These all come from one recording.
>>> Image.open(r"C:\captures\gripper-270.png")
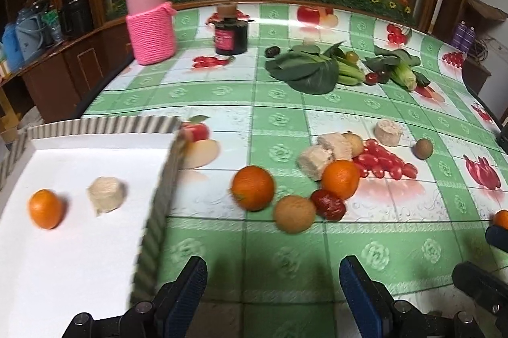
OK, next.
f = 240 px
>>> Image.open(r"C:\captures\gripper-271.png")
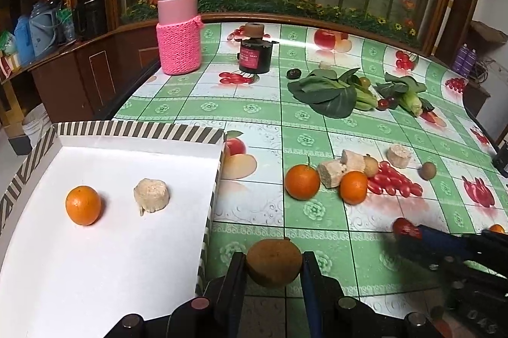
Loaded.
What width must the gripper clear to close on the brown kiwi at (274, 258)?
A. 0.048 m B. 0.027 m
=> B
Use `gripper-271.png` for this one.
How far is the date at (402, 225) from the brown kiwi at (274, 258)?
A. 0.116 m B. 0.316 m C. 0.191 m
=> A
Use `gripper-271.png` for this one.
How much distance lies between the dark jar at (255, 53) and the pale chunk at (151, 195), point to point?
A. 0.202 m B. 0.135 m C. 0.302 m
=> C
